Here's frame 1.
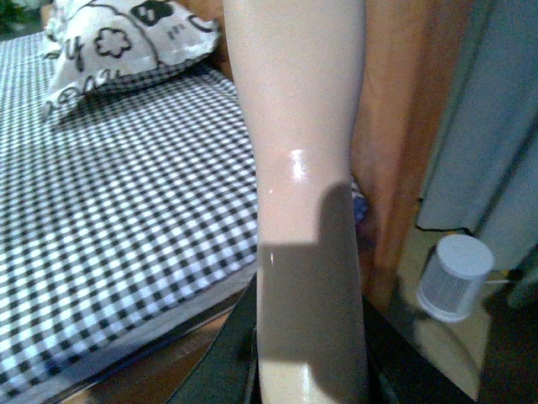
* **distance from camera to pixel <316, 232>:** 7.4 centimetres
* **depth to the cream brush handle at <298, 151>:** 8.1 centimetres
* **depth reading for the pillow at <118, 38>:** 59.5 centimetres
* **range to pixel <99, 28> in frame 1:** 58.3 centimetres
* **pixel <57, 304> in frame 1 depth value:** 35.7 centimetres
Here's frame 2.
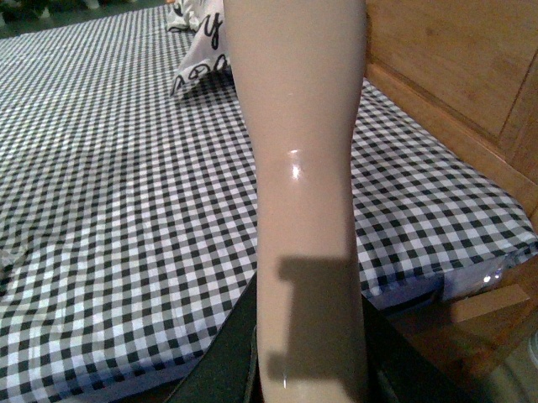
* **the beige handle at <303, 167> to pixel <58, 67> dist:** 114.6 centimetres
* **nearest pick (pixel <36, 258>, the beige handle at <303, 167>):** the beige handle at <303, 167>
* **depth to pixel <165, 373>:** 36.0 centimetres
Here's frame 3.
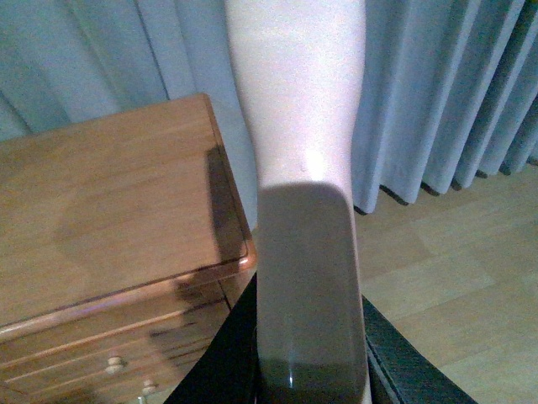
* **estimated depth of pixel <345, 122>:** 8.5 centimetres
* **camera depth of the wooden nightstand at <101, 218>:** 48.3 centimetres
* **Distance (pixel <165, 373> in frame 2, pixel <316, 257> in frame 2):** 35.9 centimetres
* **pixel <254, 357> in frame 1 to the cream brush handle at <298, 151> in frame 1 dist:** 4.7 centimetres
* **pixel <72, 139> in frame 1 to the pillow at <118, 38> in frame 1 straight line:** 20.1 centimetres
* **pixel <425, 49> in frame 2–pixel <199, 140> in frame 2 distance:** 40.0 centimetres
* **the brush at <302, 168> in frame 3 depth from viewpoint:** 7.8 centimetres
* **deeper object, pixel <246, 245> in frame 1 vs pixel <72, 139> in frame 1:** pixel <72, 139> in frame 1
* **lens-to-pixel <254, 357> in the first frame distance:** 6.8 centimetres
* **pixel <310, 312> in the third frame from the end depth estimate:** 6.8 centimetres
